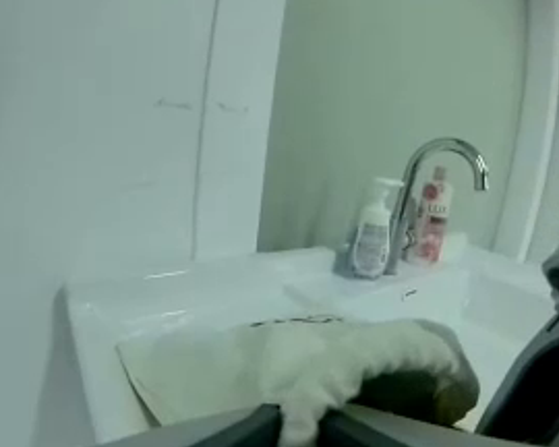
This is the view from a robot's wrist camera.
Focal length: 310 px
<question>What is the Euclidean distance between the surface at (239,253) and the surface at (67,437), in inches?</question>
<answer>14.7</answer>
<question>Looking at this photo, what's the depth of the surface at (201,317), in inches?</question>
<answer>14.4</answer>
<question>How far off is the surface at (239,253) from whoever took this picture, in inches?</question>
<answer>17.3</answer>
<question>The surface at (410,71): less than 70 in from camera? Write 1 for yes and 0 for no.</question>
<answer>1</answer>
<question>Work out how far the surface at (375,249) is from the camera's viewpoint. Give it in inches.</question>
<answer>19.1</answer>
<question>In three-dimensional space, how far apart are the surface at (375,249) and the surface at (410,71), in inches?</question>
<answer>23.7</answer>
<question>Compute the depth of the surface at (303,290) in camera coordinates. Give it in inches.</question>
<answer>17.8</answer>
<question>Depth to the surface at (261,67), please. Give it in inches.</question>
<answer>15.5</answer>
